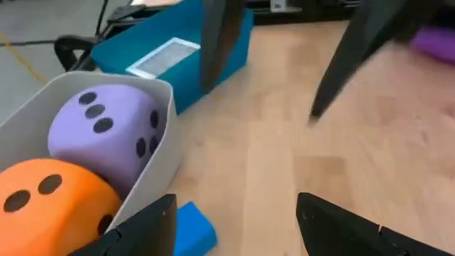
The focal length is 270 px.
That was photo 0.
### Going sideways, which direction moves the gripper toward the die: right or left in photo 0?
left

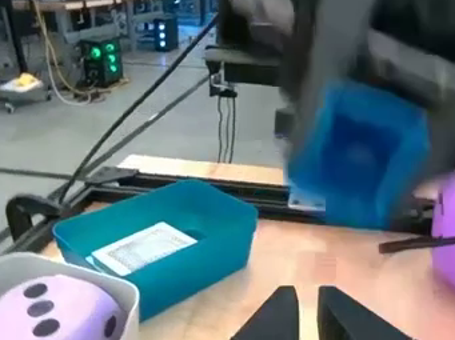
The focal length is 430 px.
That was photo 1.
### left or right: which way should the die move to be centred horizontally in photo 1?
right

